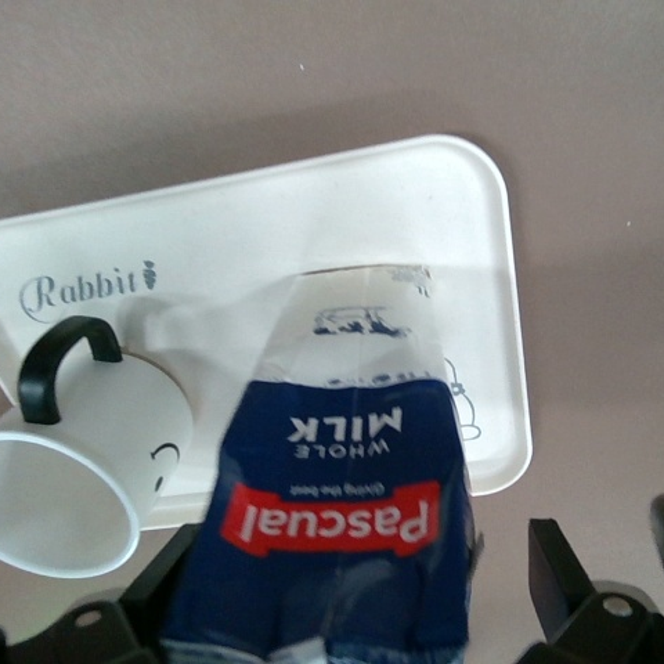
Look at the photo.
### Looking at the image, how far left or right of the fingertips is the cup at (87, 450) (millimetres)?
Left: 135 mm

### can u tell if the tray at (188, 266) is left or right of gripper
Left

### How far should the end effector advance along its axis to be level with the tray at (188, 266) (millimetres)?
Around 130 mm

